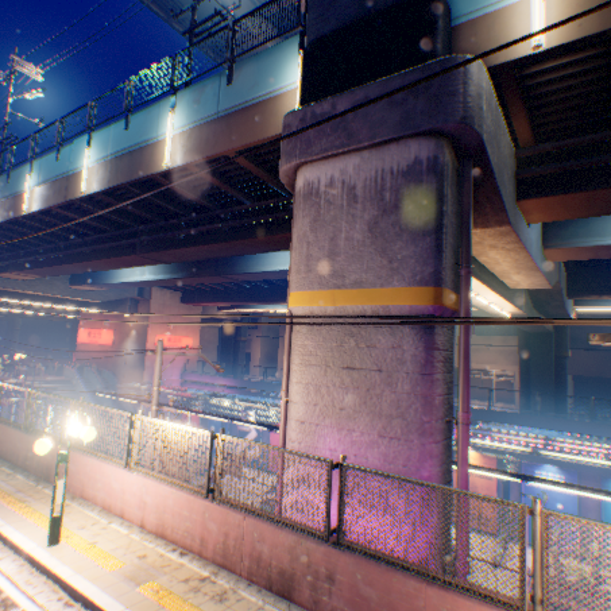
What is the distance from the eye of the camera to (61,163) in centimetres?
1743

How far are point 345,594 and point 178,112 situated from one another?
13298 mm

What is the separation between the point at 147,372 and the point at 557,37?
37.8m

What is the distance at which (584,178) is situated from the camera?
10.4 meters

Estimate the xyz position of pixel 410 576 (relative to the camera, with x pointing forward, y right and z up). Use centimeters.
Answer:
(579, 134, -352)

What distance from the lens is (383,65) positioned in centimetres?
870

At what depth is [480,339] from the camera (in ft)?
155

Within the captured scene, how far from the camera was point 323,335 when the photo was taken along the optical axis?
28.8 ft

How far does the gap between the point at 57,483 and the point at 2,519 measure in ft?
6.92

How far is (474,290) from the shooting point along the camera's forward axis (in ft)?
52.2

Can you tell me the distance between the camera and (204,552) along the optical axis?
7671 mm

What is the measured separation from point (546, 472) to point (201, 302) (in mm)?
29396

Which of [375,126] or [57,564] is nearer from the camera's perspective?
[57,564]

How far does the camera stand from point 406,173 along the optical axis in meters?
8.18

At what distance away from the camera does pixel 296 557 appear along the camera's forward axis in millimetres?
6669

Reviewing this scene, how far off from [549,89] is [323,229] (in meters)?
5.46

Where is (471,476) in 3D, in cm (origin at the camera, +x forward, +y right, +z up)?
(2689, 981, -1023)

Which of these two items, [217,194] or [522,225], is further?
[217,194]

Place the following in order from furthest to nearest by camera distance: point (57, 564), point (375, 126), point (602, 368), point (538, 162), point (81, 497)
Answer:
point (602, 368)
point (538, 162)
point (81, 497)
point (375, 126)
point (57, 564)

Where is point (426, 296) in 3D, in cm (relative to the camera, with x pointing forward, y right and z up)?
(775, 209, 17)

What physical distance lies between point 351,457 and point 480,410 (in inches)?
851

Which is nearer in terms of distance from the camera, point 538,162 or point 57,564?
point 57,564

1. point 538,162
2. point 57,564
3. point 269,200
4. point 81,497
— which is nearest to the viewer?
point 57,564
